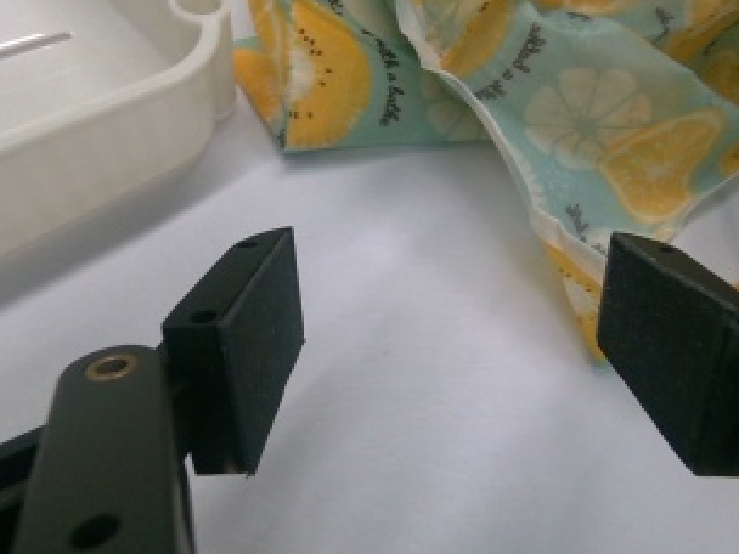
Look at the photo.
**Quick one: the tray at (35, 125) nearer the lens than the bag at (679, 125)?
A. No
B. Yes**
B

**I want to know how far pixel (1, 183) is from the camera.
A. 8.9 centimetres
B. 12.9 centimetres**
B

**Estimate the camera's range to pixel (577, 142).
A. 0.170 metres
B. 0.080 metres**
A

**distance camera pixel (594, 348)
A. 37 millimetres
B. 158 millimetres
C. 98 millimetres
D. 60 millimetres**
B

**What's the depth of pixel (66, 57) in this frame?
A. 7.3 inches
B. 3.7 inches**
A

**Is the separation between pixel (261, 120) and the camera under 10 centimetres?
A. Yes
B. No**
B

